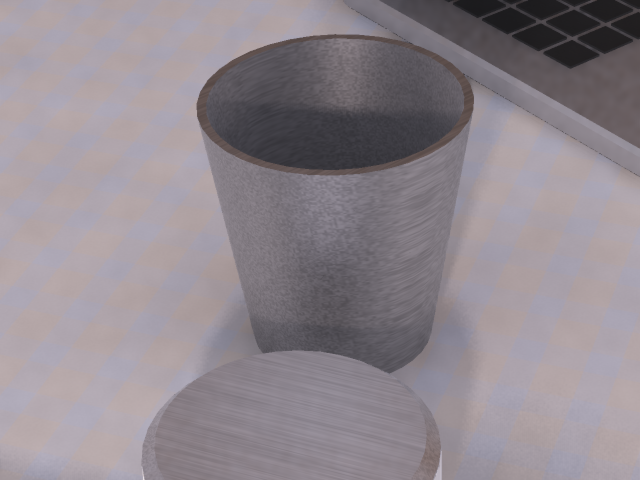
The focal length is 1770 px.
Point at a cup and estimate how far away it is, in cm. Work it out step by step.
Location: (344, 225)
Endpoints: (213, 177), (452, 215)
Span in the image = sqrt((452 - 213)**2 + (215 - 177)**2) = 242 px
Real span ~ 7.6 cm
Depth = focal length * real span / span in the image = 1770 * 7.6 / 242 = 55.6 cm
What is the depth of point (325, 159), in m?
0.601
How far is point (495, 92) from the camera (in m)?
0.722
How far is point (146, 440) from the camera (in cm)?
50.6
